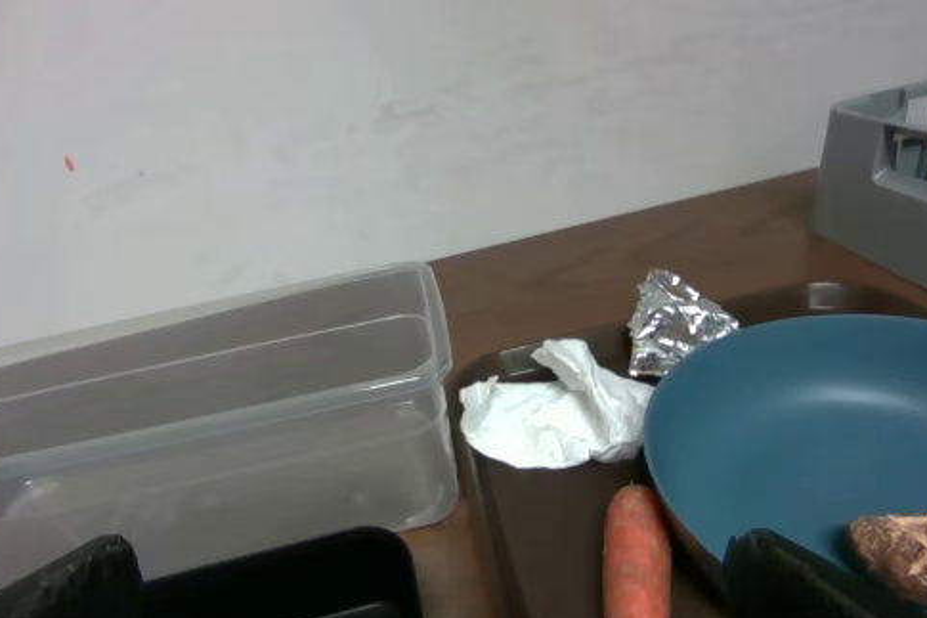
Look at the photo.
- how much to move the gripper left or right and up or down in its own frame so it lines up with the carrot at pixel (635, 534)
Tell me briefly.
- Shift 85 mm right and 113 mm down.
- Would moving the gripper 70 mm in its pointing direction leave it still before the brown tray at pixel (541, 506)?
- yes
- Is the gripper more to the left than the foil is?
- yes
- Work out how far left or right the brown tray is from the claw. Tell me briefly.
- It's 55 mm right.
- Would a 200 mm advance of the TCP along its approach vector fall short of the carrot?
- no
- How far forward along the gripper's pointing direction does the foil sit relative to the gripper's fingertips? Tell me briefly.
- Around 291 mm to go.
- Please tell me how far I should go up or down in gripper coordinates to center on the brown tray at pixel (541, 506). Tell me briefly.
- Move 141 mm down.
